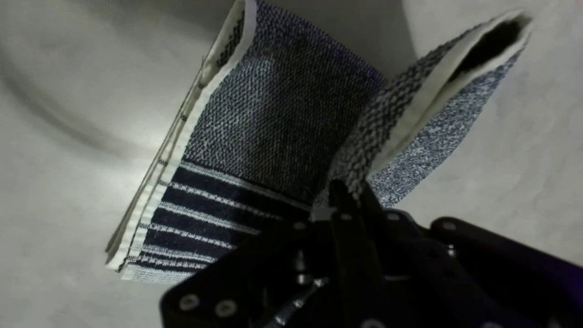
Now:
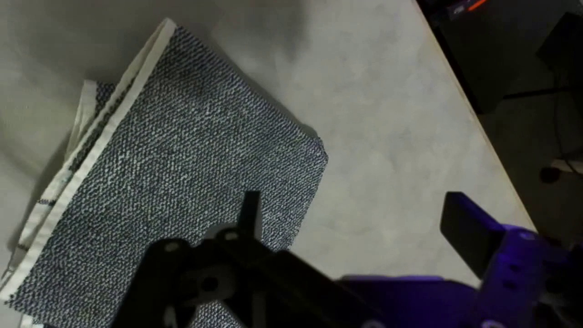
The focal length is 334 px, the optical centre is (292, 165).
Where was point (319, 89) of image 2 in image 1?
[440, 13]
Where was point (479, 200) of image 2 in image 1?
[573, 163]
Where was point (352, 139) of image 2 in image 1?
hidden
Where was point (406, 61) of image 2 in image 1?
out of view
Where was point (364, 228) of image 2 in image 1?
[447, 178]
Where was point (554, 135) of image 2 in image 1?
out of view
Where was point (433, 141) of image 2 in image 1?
[547, 91]
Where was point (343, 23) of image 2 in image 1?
out of view
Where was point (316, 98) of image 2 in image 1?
[435, 24]
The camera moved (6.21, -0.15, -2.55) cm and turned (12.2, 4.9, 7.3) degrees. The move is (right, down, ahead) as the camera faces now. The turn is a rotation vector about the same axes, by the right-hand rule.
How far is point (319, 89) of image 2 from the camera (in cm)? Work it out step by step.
Match in image 1: (440, 13)
Lens distortion: small
With the camera's turn undone = (440, 13) rotated by (-12.2, -4.9, -7.3) degrees = (384, 82)
Shift in x = 384 - 319 = 65 px
Pixels from centre = 384 - 292 = 92 px
Depth = (focal length * move right - pixels from centre * move ahead) / shift = (334 * 6.21 - 92 * (-2.55)) / 65 = (2074.14 - (-234.6)) / 65 = 2308.74 / 65 = 35.5 cm
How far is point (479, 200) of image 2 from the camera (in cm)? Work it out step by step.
Match in image 1: (573, 163)
Lens distortion: small
With the camera's turn undone = (573, 163) rotated by (-12.2, -4.9, -7.3) degrees = (532, 200)
Shift in x = 532 - 479 = 53 px
Pixels from centre = 532 - 292 = 240 px
Depth = (focal length * move right - pixels from centre * move ahead) / shift = (334 * 6.21 - 240 * (-2.55)) / 53 = (2074.14 - (-612)) / 53 = 2686.14 / 53 = 50.7 cm
